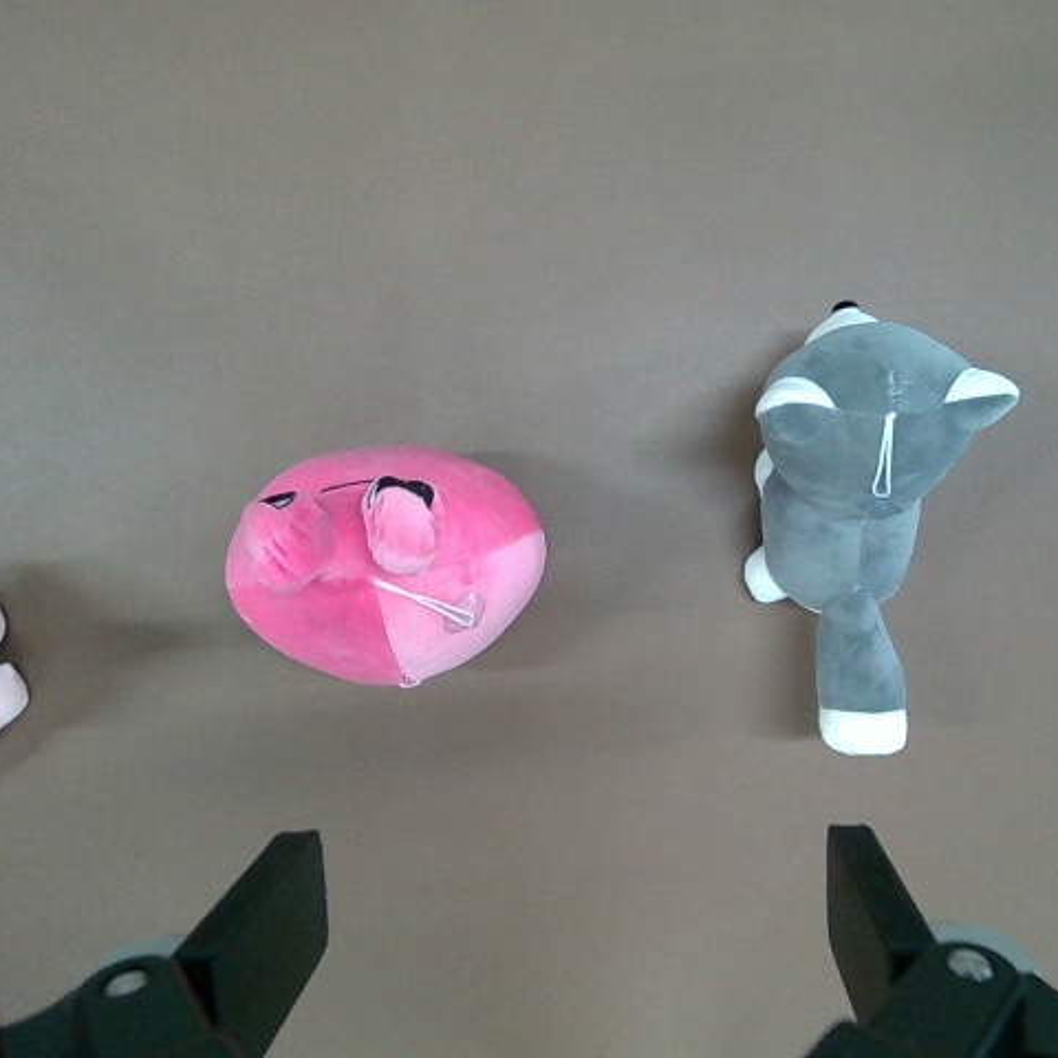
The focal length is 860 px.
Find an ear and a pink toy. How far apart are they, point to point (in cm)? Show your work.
Ear: at (977, 397), depth ~ 44.8 cm
Pink toy: at (380, 563), depth ~ 42.9 cm
Offset across the image ~ 32.0 cm
Depth offset = 44.8 - 42.9 = 1.9 cm
Distance = sqrt(offset across the image**2 + depth offset**2) = sqrt(32.0**2 + 1.9**2) = 32.1 cm
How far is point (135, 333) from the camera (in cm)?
58.9
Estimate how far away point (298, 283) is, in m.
0.590
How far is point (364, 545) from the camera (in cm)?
44.2
